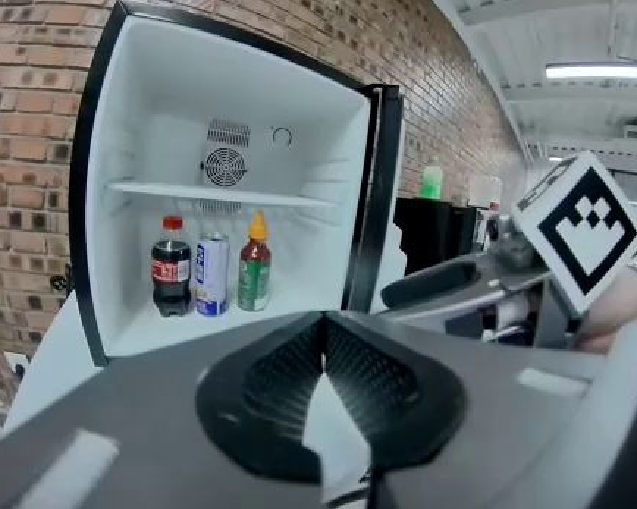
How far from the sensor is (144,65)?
18.9 centimetres

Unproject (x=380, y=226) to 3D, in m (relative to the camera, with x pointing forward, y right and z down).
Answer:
(0.363, 0.105, -0.045)

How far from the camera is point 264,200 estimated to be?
32.2 cm

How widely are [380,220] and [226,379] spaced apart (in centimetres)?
34.0

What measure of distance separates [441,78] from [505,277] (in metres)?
1.565

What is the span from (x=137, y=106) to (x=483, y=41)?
115.17 inches

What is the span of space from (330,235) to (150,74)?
42.1cm

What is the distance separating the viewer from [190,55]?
189 mm

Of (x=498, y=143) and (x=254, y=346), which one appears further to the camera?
(x=498, y=143)

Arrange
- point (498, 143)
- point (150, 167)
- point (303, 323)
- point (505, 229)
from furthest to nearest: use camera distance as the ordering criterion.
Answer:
1. point (498, 143)
2. point (150, 167)
3. point (505, 229)
4. point (303, 323)

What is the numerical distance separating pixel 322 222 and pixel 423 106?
3.561 feet

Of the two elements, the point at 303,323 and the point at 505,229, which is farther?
the point at 505,229

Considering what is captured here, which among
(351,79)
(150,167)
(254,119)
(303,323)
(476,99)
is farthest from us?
(476,99)

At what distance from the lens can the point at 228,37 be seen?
6.81 inches

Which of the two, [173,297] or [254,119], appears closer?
[173,297]

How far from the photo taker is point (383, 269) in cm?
41.1

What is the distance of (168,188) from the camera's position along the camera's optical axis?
249 mm

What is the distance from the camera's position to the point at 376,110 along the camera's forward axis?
12.54 inches

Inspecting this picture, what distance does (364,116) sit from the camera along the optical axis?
12.76 inches

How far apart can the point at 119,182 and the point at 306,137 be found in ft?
1.267

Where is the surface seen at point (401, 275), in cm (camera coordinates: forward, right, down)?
(40.8, 15.4, 4.2)

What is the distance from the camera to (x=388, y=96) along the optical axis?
0.295 metres

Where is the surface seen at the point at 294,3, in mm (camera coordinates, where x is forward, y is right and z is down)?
(447, -84, -837)
